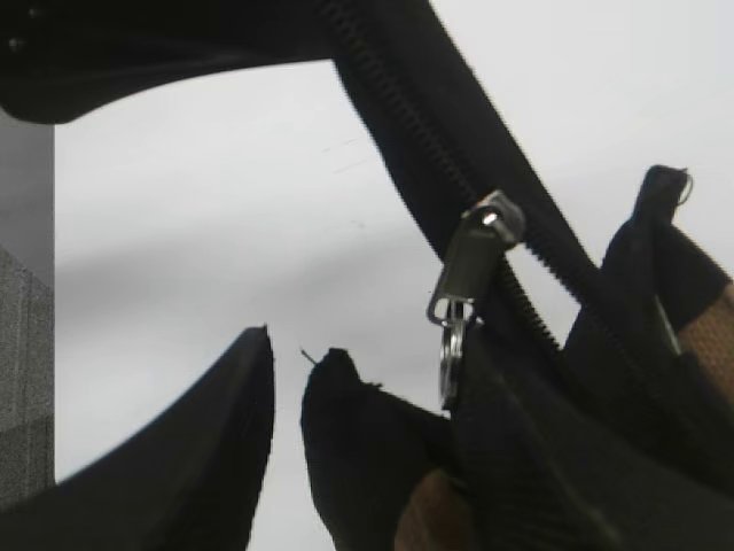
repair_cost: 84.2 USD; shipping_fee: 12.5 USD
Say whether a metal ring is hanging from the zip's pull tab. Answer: Yes, a metal ring hangs from the pull tab.
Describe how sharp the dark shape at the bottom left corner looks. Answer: Blurry and out of focus
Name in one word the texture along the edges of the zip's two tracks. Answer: Toothed
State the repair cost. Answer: 84.2 USD
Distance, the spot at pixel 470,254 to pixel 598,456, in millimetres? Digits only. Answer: 37
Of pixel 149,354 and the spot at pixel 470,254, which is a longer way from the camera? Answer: pixel 149,354
